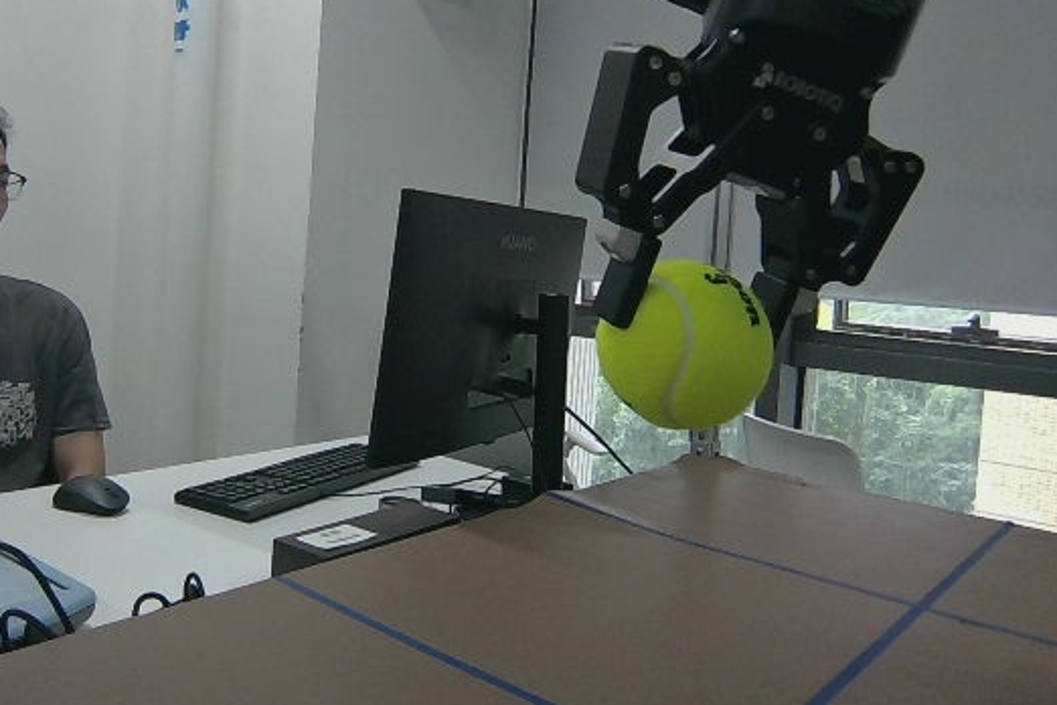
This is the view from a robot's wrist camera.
### Now determine: the tennis ball or the monitor @ (482, 272), which is farther from the camera? Tell me briefly.
That's the monitor.

### The tennis ball: how wide? Report lengths in centimetres. Tell me briefly.
Close to 6.5 cm.

